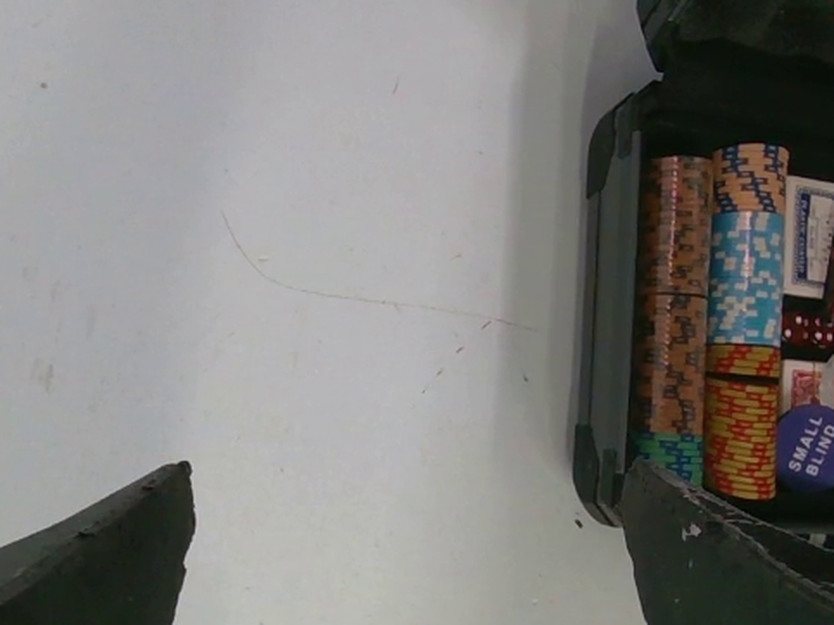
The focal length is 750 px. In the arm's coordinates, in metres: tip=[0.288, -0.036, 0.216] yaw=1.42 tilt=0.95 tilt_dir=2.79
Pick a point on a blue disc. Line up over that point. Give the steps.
Blue disc: at (817, 435)
Spot straight below the gripper: (292, 449)
Gap right in the image ≈ 0.272 m
Gap up in the image ≈ 0.004 m
Image right, in the arm's axes = (cos(yaw), sin(yaw)) = (cos(1.42), sin(1.42)) = (0.150, 0.989)
Image up, in the arm's axes = (-sin(yaw), cos(yaw)) = (-0.989, 0.150)
Move = gap right × image right + gap up × image up = 0.272 × (0.150, 0.989) + 0.004 × (-0.989, 0.150) = (0.037, 0.270) m
New position = tip + move = (0.288, -0.036) + (0.037, 0.270) = (0.325, 0.234) m
Distance to move = √(0.037² + 0.270²) = 0.273 m
Lined up before moving (within 0.02 m)? 0.273 ≥ 0.02, so no
